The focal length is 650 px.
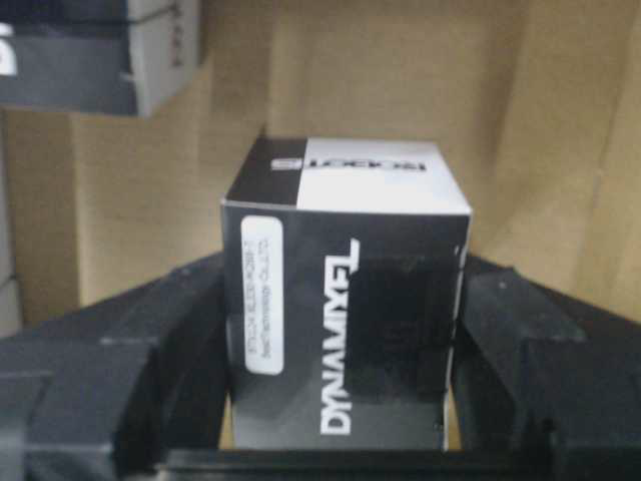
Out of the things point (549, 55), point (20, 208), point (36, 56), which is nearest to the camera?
point (36, 56)

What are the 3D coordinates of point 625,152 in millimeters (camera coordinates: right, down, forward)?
(78, -24, 163)

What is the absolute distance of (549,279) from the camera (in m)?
0.188

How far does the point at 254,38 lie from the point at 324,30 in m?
0.018

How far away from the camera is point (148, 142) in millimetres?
176

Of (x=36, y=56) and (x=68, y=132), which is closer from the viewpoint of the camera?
(x=36, y=56)

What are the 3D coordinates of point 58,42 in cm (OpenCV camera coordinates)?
(-4.5, -3.6, 11.4)

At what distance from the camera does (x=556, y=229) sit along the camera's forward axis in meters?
0.182

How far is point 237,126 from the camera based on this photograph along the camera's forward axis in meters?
0.173

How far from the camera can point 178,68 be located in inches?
5.73

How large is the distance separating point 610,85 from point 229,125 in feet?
0.324

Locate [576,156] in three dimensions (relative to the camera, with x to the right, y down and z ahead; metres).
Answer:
(0.069, -0.024, 0.173)

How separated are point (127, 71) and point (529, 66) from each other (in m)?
0.101

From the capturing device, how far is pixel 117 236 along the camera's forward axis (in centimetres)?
18.8

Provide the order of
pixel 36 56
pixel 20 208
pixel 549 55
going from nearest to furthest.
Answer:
pixel 36 56, pixel 549 55, pixel 20 208

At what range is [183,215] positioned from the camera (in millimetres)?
184

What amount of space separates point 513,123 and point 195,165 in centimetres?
8.5

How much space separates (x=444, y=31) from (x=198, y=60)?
0.062 meters

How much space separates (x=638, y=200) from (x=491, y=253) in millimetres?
43

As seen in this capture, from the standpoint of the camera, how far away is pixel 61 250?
190mm

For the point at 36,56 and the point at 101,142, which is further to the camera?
the point at 101,142

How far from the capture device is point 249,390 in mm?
143

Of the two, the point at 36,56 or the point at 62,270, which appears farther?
the point at 62,270
